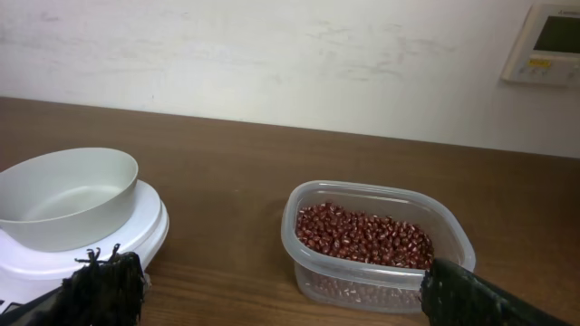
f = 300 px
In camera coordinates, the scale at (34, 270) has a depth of 24 centimeters.
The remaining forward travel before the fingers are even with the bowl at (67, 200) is 19 centimeters.
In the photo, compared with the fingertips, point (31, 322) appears lower.
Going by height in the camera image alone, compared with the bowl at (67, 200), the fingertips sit lower.
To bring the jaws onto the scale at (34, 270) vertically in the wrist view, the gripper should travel 11 centimeters down.
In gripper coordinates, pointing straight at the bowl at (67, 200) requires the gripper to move down.
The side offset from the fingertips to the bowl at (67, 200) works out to 23 centimeters left.
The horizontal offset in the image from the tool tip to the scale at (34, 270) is 21 centimeters left.
